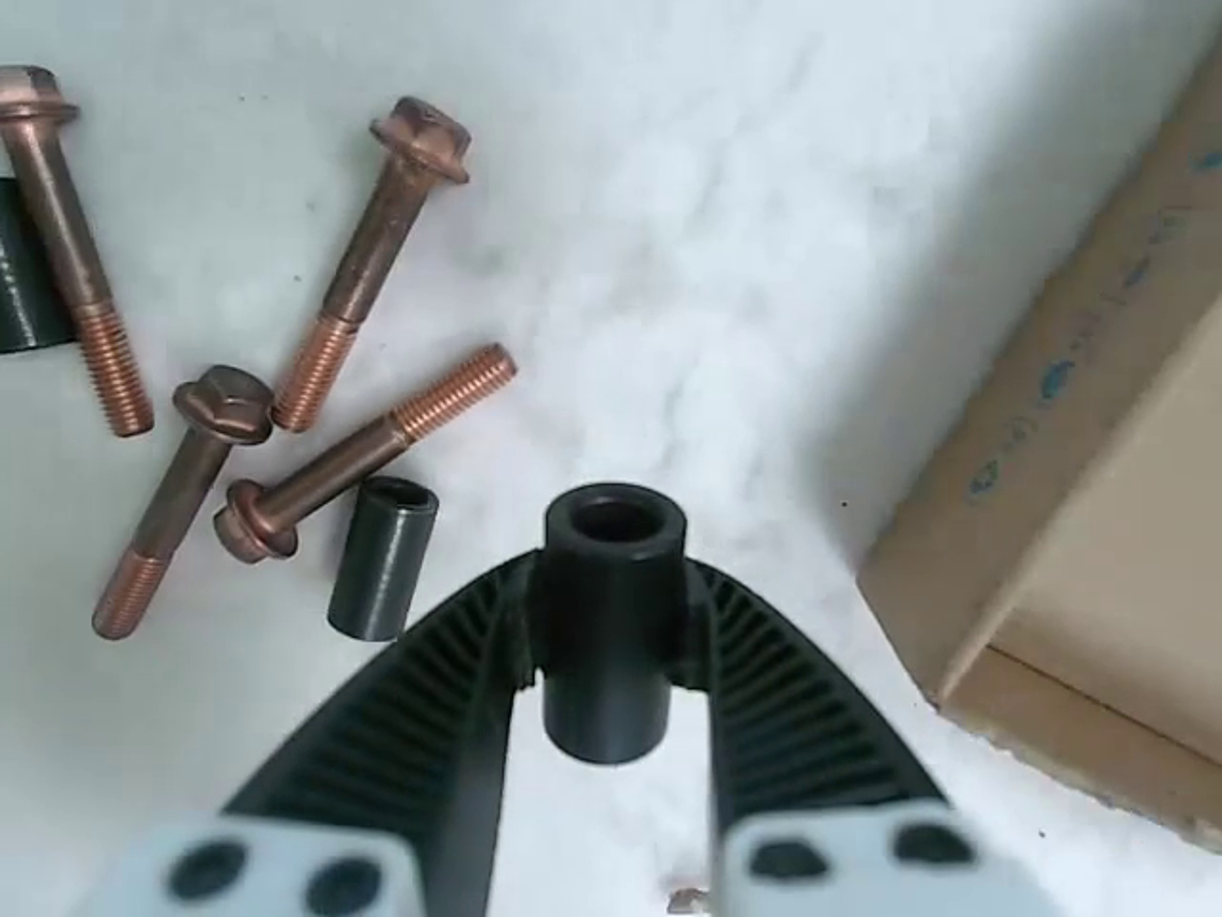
gripper aperture needed for the held sleeve? Round it. Don't use digits.
Answer:
Two centimetres.
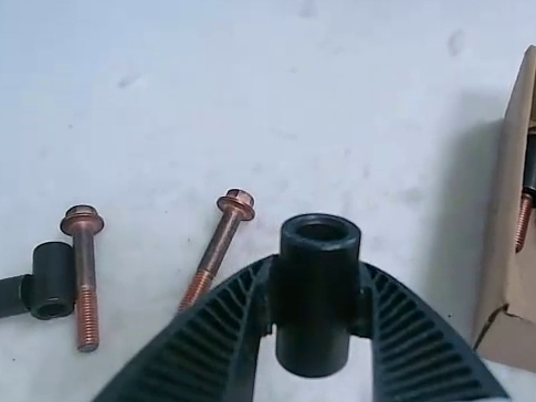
gripper aperture needed for the sleeve? Round it. Don't use digits.
Answer:
Two centimetres.
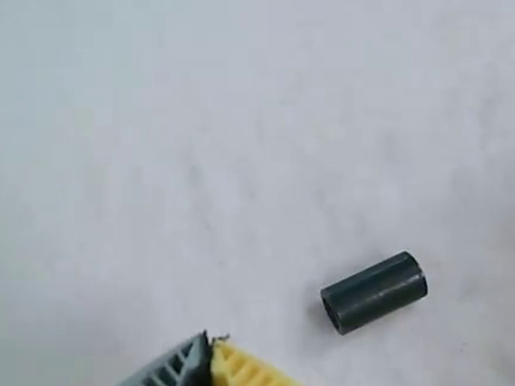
gripper aperture needed for the loose sleeve? Round it. Don't use digits.
Answer:
Two centimetres.
